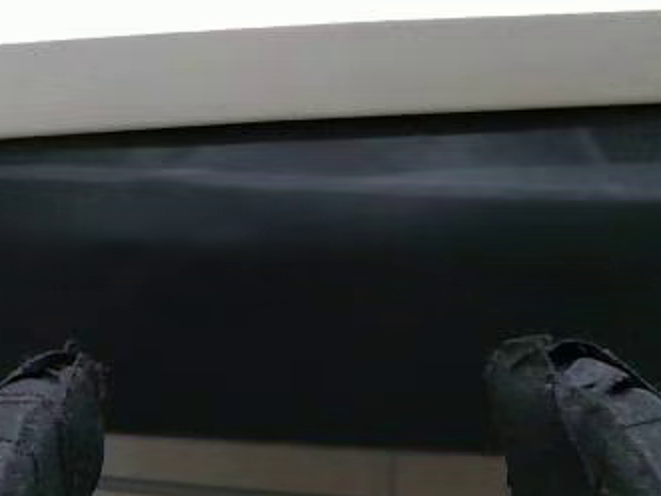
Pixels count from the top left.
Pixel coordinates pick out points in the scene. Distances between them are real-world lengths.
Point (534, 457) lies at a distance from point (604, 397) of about 1.4 cm.
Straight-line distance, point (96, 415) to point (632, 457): 6.2 cm.
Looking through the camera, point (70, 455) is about 8.6 cm away.
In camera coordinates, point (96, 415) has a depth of 10.0 cm.
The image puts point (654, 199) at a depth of 18.1 cm.
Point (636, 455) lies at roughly 7.4 cm from the camera.
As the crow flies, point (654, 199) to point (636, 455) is 11.8 cm.
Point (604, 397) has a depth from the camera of 8.2 cm.
